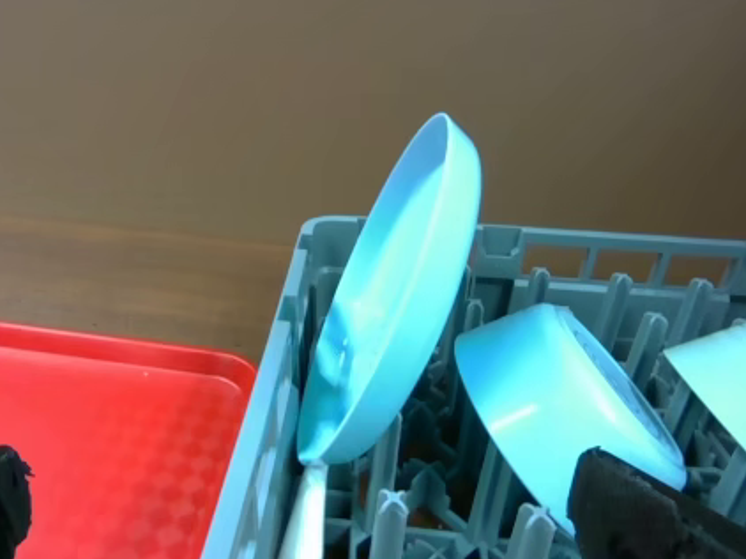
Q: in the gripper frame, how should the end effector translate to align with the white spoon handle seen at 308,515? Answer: Aiming the tool tip at the white spoon handle seen at 308,515 without moving forward requires 4 mm to the right and 140 mm down.
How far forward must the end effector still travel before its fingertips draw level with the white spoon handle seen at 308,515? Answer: To be level with the white spoon handle seen at 308,515, the gripper must still advance 117 mm.
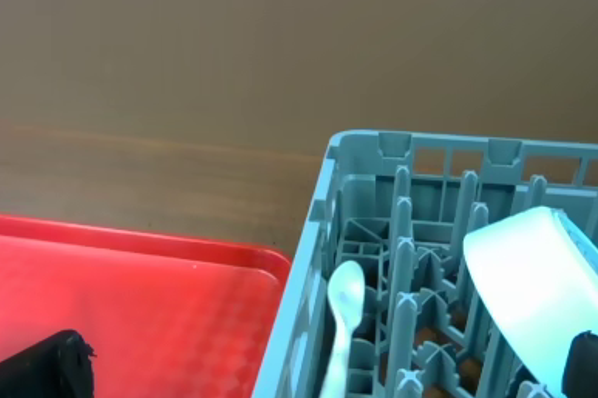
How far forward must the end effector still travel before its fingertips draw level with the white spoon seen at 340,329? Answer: To be level with the white spoon seen at 340,329, the gripper must still advance 161 mm.
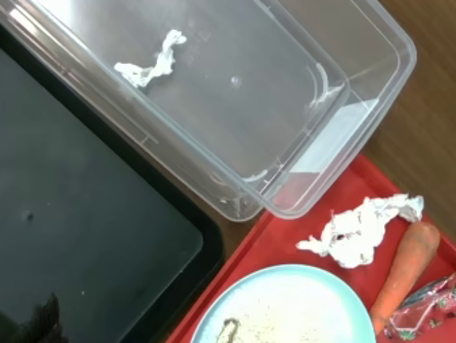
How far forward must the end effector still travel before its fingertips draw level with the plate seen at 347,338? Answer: To be level with the plate, the gripper must still advance 248 mm.
